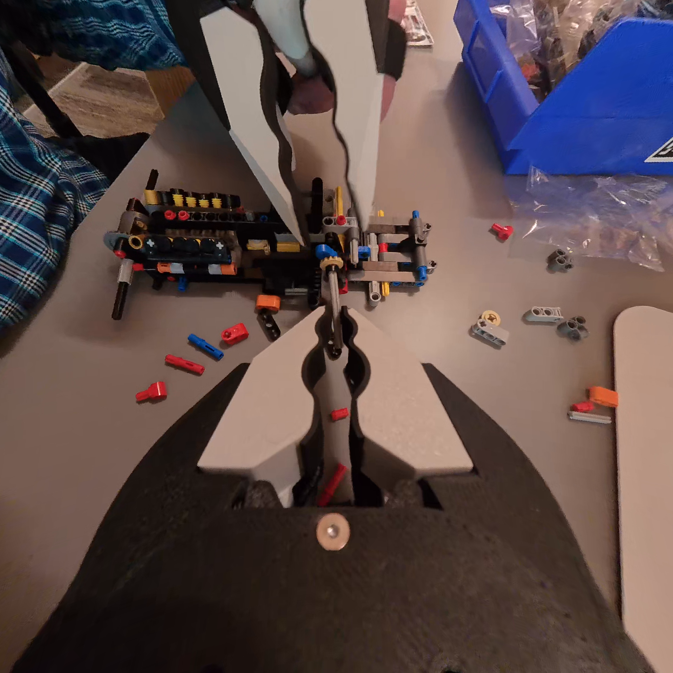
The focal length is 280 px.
**For the log: distance between the grey axle @ 334,291 and the point at 213,575?**
approx 0.121 metres

**For the log: distance between the blue bin @ 582,109 and the point at 235,513?**
approx 0.304 metres

**For the log: distance between the point at 138,496 and the tan gear @ 329,263?**
approx 0.123 metres

**For the log: distance between the point at 651,401 and the point at 192,504?**
approx 0.255 metres

